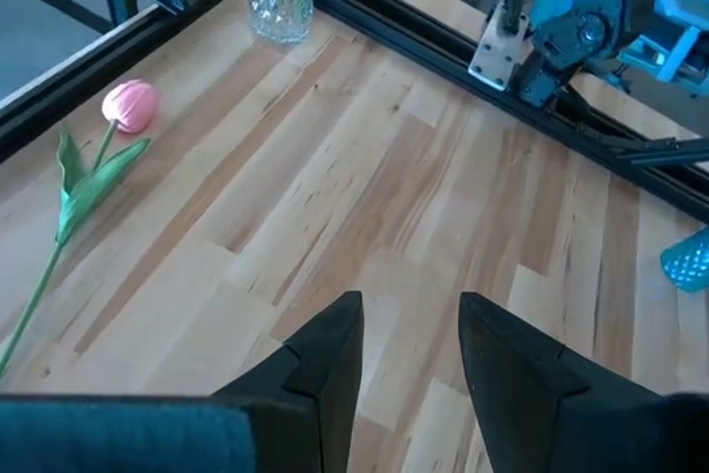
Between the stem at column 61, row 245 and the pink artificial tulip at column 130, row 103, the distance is 0.126 m.
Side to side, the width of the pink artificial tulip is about 0.043 m.
